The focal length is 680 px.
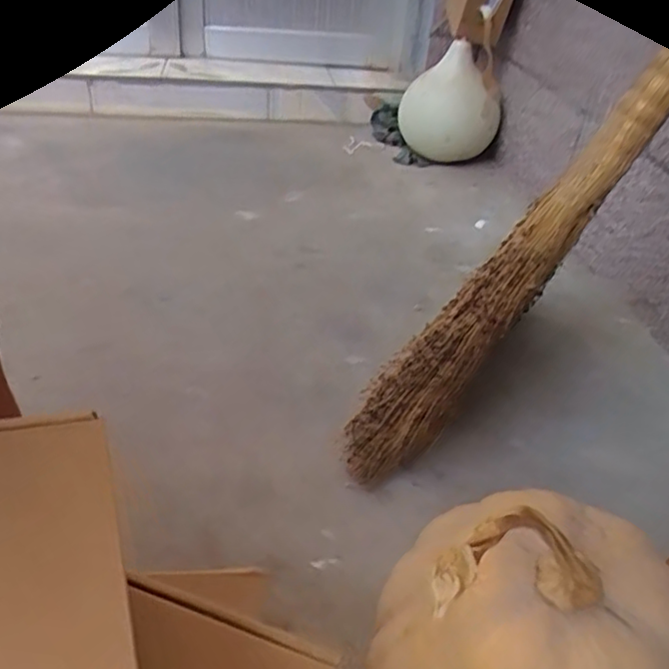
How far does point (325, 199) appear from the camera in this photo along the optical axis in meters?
1.299

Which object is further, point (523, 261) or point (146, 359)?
point (146, 359)

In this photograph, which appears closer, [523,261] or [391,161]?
[523,261]

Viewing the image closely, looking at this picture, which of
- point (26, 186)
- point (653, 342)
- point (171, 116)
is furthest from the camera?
point (171, 116)

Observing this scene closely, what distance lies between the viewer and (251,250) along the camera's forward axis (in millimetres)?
1109

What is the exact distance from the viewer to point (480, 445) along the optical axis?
73.2 cm

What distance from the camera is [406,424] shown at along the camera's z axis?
0.675 metres

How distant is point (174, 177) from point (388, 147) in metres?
0.484

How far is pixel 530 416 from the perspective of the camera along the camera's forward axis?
76.7 cm

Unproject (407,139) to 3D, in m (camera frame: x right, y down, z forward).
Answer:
(0.158, -0.421, 1.461)

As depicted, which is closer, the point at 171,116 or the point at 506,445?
the point at 506,445

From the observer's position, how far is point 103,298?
99.4cm

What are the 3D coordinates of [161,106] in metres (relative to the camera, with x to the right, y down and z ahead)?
(-0.409, -0.539, 1.600)

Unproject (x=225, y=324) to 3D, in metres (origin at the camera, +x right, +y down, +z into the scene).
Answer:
(-0.151, -0.015, 0.938)

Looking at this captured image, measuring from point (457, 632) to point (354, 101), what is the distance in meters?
1.453

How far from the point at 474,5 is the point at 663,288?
0.747 m

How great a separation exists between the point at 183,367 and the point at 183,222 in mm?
380

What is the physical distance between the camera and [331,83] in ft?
5.442

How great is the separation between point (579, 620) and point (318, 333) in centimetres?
62.8

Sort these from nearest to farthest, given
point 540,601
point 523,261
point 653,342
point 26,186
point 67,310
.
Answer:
1. point 540,601
2. point 523,261
3. point 653,342
4. point 67,310
5. point 26,186

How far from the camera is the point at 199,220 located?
1.174 meters

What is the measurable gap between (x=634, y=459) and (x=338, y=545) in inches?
12.93

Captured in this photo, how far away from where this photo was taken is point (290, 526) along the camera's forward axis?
634 mm
